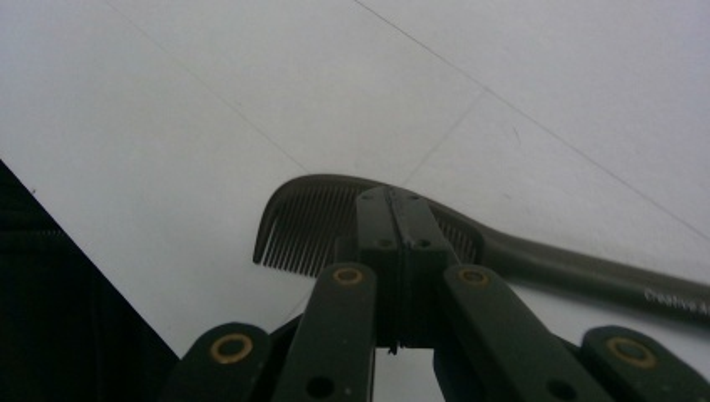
depth to the dark comb near <335, 221>: 17cm
the dark comb near <335, 221> to the spot at pixel <528, 166> straight line: 10cm
the spot at pixel <176, 153>–the spot at pixel <590, 96> distance: 22cm
viewer distance to the spot at pixel <613, 139>: 17cm
depth at the spot at pixel <528, 166>: 18cm
range to the spot at pixel <563, 312>: 16cm
